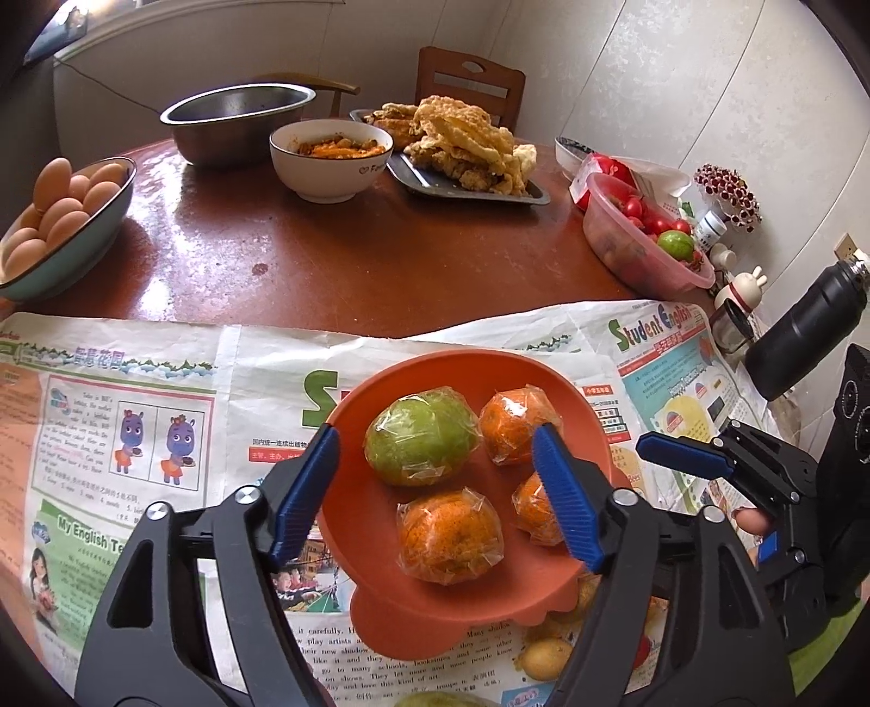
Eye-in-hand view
Operator: Estimate the plastic-wrapped green fruit at pixel (x=418, y=442)'s real width, not how big it looks in the image. Answer in a sentence.
Robot: For the plastic-wrapped green fruit at pixel (x=418, y=442), the width is 5.0 centimetres.
Operator: Looking at this photo, is the plastic-wrapped green fruit at pixel (x=418, y=442) or the cherry tomato at pixel (x=632, y=209) farther from where the picture was taken? Answer in a sentence.
Robot: Of the plastic-wrapped green fruit at pixel (x=418, y=442) and the cherry tomato at pixel (x=632, y=209), the camera is farther from the cherry tomato.
Operator: What's the camera's distance to the orange bowl? Answer in a sentence.
Robot: The estimated depth of the orange bowl from the camera is 9.8 centimetres.
Operator: So how far is the plastic-wrapped green fruit at pixel (x=418, y=442) from the cherry tomato at pixel (x=632, y=209)? Answer in a sentence.
Robot: The 3D distance between the plastic-wrapped green fruit at pixel (x=418, y=442) and the cherry tomato at pixel (x=632, y=209) comes to 42.8 centimetres.
